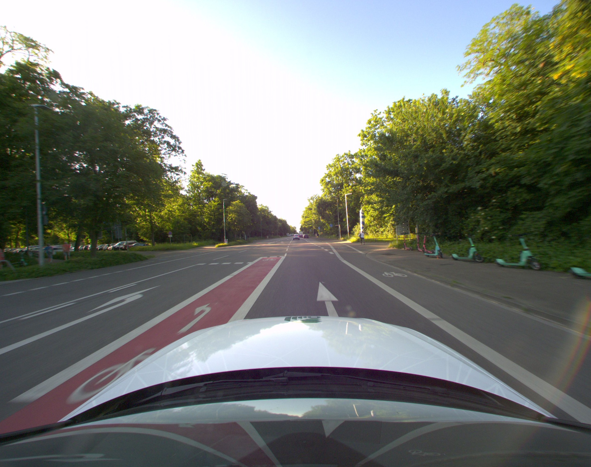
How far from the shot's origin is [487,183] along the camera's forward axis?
10.8 m

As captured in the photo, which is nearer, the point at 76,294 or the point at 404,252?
the point at 76,294

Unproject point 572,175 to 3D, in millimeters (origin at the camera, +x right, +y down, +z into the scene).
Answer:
(7947, -1642, 6441)

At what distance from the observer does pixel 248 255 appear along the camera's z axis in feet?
53.6

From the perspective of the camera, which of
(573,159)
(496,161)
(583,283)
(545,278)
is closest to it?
(583,283)

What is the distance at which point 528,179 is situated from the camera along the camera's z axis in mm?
8188

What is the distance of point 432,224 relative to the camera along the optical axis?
12887 mm

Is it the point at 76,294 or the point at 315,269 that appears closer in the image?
the point at 76,294

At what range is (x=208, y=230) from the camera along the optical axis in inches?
2180

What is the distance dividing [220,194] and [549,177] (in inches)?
2204

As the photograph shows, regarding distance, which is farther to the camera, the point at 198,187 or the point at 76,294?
the point at 198,187

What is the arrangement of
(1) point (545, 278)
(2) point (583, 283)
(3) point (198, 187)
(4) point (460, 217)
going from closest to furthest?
(2) point (583, 283)
(1) point (545, 278)
(4) point (460, 217)
(3) point (198, 187)

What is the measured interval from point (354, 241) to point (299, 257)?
2067 cm

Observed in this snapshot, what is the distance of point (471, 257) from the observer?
9397 mm

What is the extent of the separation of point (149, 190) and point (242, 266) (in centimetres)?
891

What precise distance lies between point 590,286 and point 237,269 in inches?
409

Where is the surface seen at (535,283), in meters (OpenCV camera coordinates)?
(5.84, 1.26, 5.47)

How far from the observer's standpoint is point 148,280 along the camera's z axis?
25.8 feet

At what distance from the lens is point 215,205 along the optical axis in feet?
175

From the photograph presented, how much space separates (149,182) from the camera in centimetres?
1383

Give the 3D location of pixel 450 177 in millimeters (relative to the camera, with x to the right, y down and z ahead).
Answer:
(8744, -3107, 12798)

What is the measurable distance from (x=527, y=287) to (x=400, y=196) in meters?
8.33

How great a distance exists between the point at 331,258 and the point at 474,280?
7.56 m
